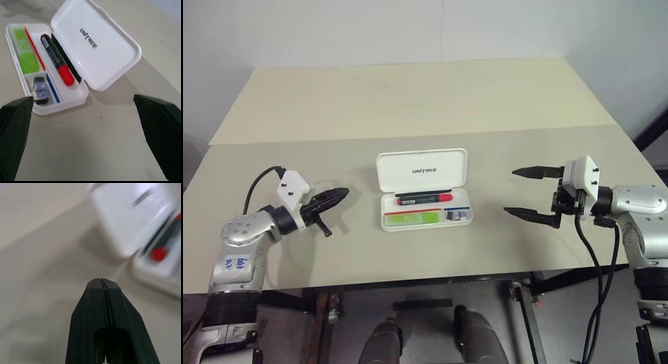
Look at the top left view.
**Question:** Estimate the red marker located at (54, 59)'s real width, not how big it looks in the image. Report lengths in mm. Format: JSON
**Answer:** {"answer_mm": 19}

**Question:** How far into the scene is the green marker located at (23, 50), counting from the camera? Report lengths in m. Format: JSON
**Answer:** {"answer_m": 0.252}

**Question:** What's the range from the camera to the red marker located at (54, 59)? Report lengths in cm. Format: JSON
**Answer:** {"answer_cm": 25.7}

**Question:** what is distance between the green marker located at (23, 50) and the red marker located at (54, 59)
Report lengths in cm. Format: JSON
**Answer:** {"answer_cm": 5.3}

